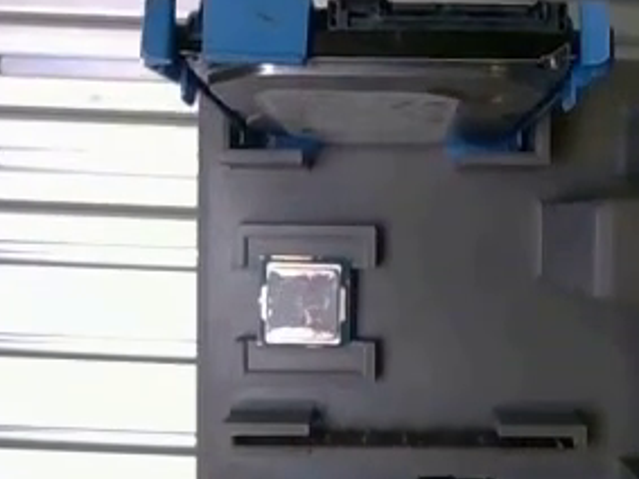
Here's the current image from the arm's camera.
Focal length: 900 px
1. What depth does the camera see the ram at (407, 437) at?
0.365m.
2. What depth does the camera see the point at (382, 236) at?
0.369m.
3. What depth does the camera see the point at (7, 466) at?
0.392m.
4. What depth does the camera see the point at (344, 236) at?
0.363m.
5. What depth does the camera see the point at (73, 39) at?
0.386m.
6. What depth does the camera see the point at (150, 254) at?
0.385m.
